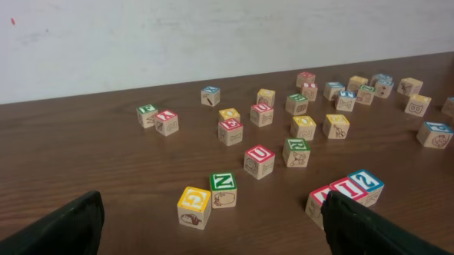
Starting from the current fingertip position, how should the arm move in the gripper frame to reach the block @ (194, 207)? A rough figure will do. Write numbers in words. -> Two centimetres to the left, thirteen centimetres down, twelve centimetres forward.
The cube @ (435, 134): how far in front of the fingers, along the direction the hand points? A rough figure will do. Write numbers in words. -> Twenty-six centimetres.
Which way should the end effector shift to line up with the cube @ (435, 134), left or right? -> Right.
